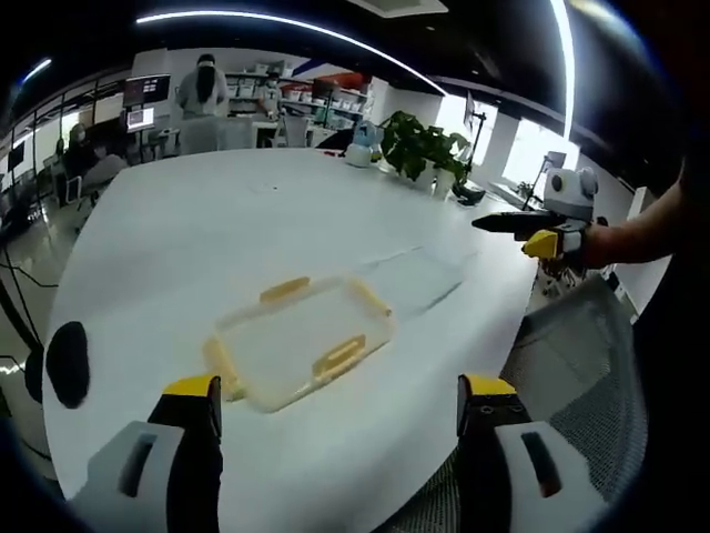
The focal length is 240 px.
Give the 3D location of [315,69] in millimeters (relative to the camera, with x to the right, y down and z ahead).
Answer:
(-805, -4762, 4076)

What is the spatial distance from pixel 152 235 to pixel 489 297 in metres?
0.598

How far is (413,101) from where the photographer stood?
5.123m

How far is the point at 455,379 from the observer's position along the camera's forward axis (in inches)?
8.56

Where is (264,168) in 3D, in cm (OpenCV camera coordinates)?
(-28.0, -33.2, 69.4)

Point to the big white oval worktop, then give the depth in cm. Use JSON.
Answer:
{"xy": [222, 211], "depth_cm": 40.3}

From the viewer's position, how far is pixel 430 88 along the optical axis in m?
4.662

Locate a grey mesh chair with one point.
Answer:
[566, 366]

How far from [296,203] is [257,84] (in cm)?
550.2

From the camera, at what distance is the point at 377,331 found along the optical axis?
0.254 metres

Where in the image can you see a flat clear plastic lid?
[414, 278]

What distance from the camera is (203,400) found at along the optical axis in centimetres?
7.0

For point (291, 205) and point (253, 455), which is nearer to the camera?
point (253, 455)

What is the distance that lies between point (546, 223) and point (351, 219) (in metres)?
0.365

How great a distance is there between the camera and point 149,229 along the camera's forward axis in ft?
1.002

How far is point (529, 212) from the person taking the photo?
26.8 centimetres

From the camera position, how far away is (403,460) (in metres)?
0.141

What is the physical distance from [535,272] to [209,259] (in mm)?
761

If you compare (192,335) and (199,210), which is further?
(199,210)

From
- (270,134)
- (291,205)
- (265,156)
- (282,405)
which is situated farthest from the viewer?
(270,134)
